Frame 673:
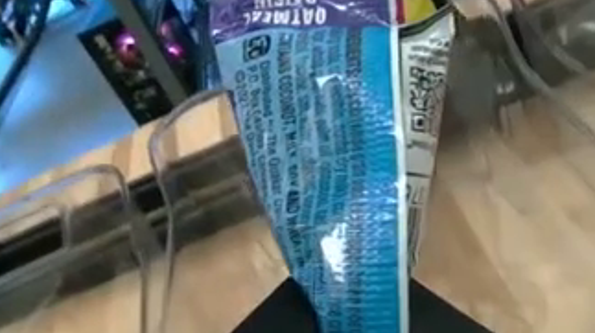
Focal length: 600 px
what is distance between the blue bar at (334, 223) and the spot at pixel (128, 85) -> 243.4 cm
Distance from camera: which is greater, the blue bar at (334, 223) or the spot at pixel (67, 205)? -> the spot at pixel (67, 205)
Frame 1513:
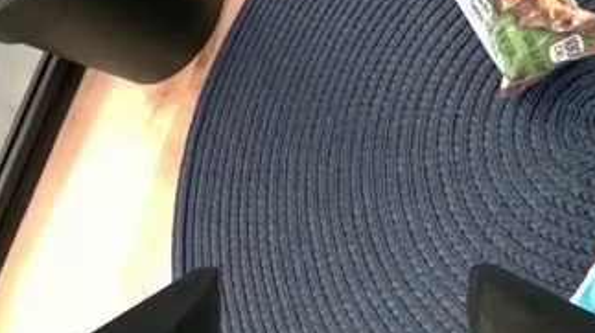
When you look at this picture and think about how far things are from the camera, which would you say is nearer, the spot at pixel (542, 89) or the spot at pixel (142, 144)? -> the spot at pixel (542, 89)
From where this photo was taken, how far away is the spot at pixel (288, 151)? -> 26.0 cm
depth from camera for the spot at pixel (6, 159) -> 36.6 cm
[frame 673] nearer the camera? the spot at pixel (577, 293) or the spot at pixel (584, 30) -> the spot at pixel (577, 293)
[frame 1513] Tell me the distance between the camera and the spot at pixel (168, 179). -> 29.9 cm
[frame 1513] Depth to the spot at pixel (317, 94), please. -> 26.2 cm
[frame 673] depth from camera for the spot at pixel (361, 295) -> 8.1 cm
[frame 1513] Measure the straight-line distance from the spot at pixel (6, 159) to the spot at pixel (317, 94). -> 21.7 cm
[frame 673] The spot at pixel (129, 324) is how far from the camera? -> 35.0 cm
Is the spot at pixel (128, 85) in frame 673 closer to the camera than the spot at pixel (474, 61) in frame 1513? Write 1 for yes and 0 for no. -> 0
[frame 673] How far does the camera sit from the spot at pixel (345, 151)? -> 8.5 cm
